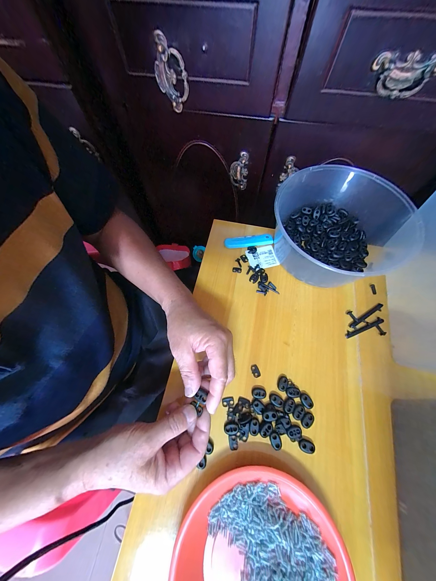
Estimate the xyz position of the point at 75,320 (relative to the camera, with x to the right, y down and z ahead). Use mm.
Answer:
(-183, 38, 248)

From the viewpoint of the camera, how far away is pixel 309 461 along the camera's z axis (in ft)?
0.865

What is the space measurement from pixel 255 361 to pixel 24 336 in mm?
292

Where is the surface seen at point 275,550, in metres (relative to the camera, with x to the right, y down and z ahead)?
(0.067, 0.304, 0.225)

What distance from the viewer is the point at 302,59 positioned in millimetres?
273

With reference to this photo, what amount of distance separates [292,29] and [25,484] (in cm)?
64.2

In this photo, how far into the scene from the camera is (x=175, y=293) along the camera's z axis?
0.272 meters

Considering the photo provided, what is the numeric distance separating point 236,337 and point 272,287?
0.384 feet

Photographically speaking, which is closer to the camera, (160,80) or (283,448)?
(283,448)

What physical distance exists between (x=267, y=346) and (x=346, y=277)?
0.588 feet

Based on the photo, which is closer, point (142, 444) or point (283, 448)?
point (142, 444)

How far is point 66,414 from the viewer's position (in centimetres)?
27.8

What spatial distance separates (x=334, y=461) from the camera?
26.2 cm

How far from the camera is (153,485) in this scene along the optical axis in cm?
19.7

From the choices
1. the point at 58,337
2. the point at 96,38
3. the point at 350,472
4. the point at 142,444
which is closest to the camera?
the point at 142,444

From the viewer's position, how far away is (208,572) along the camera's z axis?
0.222 meters

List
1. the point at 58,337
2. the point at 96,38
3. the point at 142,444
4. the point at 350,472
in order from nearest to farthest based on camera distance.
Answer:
the point at 142,444 → the point at 58,337 → the point at 350,472 → the point at 96,38

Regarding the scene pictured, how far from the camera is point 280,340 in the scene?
329 millimetres

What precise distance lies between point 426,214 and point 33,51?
0.675 meters

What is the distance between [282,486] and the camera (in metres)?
0.241

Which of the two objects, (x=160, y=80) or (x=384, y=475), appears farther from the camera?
(x=160, y=80)

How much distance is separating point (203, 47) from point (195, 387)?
0.467 m

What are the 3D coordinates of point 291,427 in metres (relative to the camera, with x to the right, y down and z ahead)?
(0.105, 0.197, 0.276)
